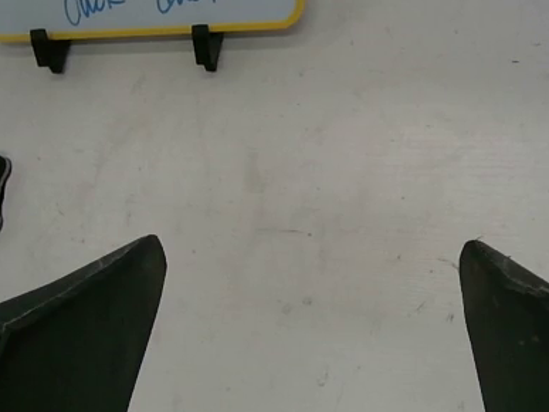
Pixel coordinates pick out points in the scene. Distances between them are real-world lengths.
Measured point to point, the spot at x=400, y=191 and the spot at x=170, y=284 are 185 millimeters apart.
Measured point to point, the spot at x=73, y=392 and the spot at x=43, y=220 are 400 millimeters apart.
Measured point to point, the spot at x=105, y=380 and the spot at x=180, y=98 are 374 millimeters apart.
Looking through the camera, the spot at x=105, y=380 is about 120 millimeters away.
